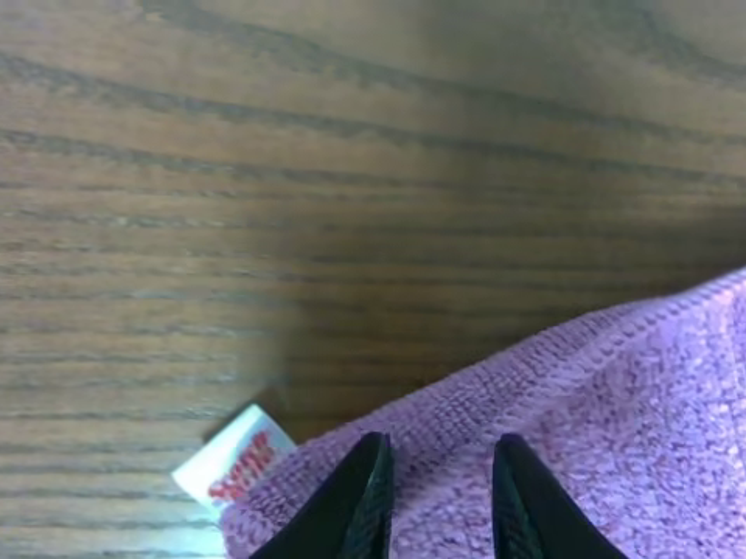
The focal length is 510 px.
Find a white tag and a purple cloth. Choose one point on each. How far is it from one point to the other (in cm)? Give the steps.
White tag: at (226, 468), depth ≈ 11.0 cm
Purple cloth: at (720, 406), depth ≈ 12.0 cm
Gap in the image plane ≈ 11.5 cm
Depth gap = 12.0 − 11.0 = 1.0 cm
Total distance = √(gap in the image plane² + depth gap²) = √(11.5² + 1.0²) = 11.5 cm
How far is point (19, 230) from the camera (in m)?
0.110
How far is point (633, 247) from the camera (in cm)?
12.6
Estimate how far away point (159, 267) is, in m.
0.113
